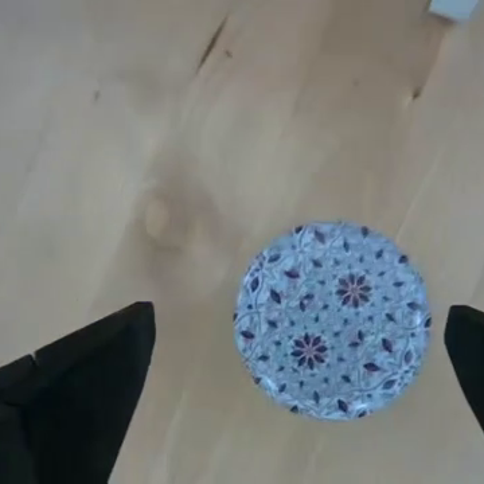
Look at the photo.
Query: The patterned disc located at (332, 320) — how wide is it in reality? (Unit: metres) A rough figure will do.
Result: 0.06 m, roughly.
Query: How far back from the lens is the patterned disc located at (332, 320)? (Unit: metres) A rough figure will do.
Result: Close to 0.14 m.
